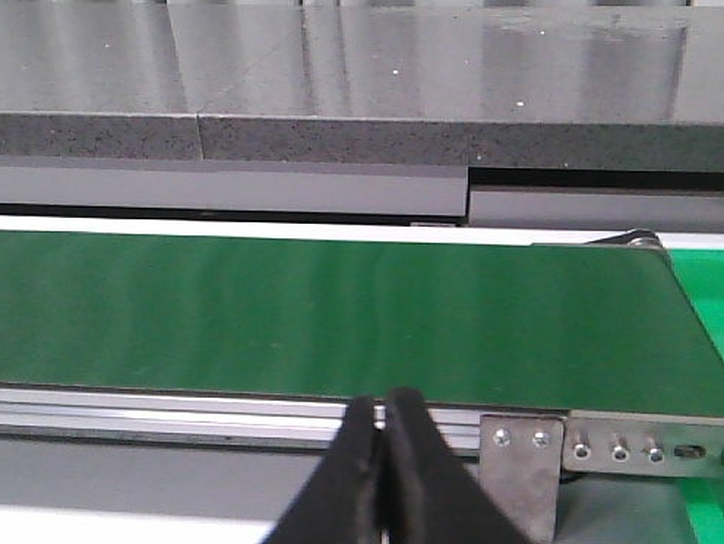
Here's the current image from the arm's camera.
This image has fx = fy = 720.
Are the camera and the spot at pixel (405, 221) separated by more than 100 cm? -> No.
